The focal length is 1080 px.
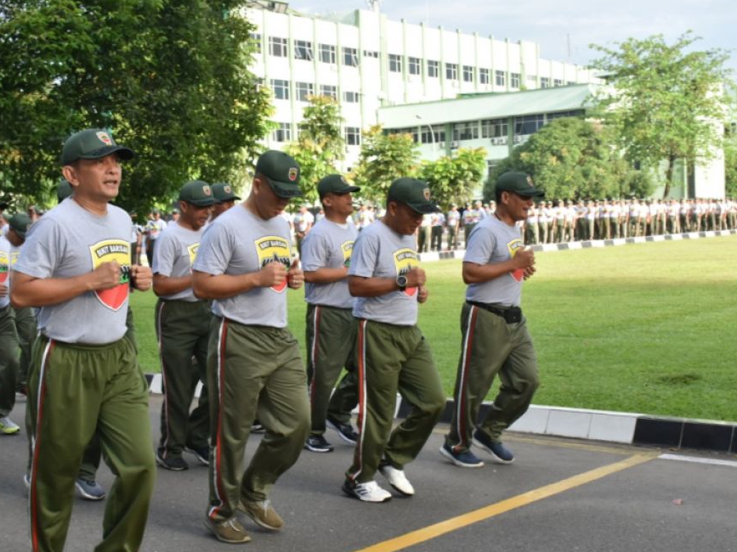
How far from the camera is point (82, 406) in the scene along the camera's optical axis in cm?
466

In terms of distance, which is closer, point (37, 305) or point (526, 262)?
point (37, 305)

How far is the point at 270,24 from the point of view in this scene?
2985 inches

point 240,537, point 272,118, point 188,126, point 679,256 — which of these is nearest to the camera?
point 240,537

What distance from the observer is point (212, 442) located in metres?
5.81

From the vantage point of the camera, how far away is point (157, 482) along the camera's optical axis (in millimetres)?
7174

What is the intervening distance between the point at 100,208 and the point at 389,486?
2942 millimetres

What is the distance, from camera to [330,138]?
175 feet

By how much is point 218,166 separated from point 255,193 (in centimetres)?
1836

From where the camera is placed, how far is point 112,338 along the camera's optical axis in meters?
4.76

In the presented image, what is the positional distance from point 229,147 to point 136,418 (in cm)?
2031

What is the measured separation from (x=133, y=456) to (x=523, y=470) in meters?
3.40

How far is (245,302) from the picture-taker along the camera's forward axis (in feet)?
18.9

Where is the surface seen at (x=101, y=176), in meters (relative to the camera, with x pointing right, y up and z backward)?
(-1.16, 0.44, -4.69)

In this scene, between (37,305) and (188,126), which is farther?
(188,126)

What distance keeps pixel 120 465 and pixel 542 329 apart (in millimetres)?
9539

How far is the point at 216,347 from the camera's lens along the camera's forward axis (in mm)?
5801

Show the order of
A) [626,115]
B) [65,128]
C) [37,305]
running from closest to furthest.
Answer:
1. [37,305]
2. [65,128]
3. [626,115]

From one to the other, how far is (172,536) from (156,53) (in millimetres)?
14137

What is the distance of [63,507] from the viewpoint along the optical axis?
4685mm

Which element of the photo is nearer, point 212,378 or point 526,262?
point 212,378

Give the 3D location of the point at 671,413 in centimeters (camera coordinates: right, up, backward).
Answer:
(234, -106, -851)

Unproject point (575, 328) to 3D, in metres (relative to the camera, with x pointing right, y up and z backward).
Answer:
(2.58, -0.65, -13.65)
